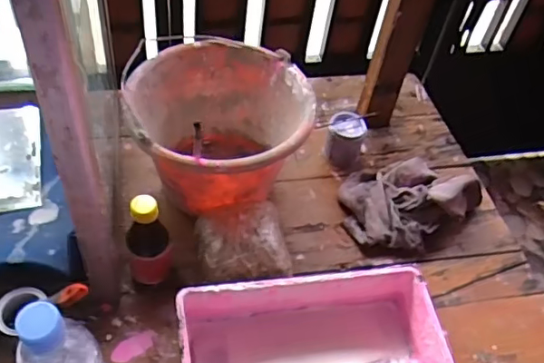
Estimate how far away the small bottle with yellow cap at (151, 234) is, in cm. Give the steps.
Endpoints: (140, 194), (155, 284)
Real span ~ 11.0 cm
Span in pixels = sqrt((155 - 140)**2 + (284 - 194)**2) = 91 px
Focal length ~ 550 px
Depth = focal length * real span / span in pixels = 550 * 11.0 / 91 = 66.5 cm
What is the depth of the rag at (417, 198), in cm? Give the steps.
Endpoints: (343, 222), (481, 187)
Real span ~ 20.0 cm
Span in pixels = sqrt((481 - 343)**2 + (222 - 187)**2) = 142 px
Depth = focal length * real span / span in pixels = 550 * 20.0 / 142 = 77.5 cm
